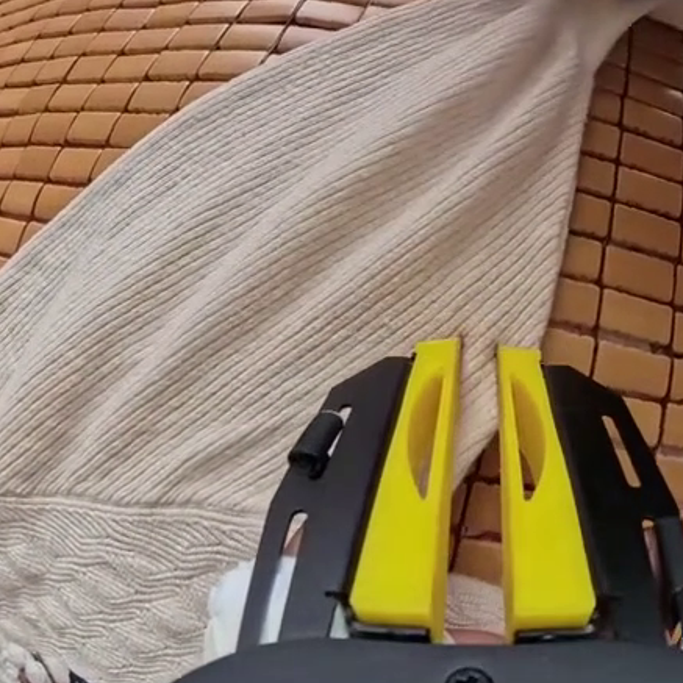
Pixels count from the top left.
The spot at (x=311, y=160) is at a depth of 17.4 centimetres.
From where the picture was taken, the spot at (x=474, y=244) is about 15.9 centimetres away.
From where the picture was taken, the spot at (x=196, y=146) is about 18.8 centimetres away.
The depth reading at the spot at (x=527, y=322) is 15.1 centimetres.
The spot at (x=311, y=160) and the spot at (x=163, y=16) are 18.4 centimetres apart.
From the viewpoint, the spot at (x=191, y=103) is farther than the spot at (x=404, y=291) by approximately 3.6 centimetres.
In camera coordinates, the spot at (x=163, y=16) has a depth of 23.7 centimetres.
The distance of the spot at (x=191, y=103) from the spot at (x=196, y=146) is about 2.7 centimetres.
